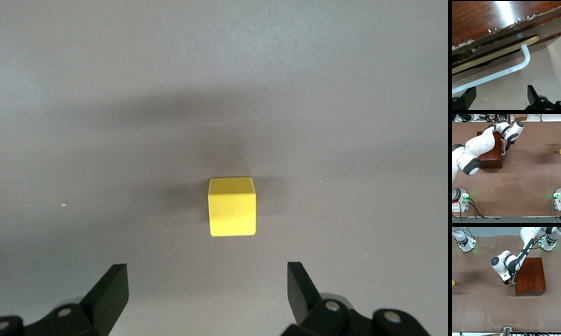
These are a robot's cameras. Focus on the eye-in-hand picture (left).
Need depth of the small bright yellow cube block seen at <233, 208> from the camera.
A: 15.5 cm B: 51.3 cm C: 28.2 cm
Answer: C
Exceeds 10 cm in width: the small bright yellow cube block seen at <233, 208>?
A: Yes B: No
Answer: B
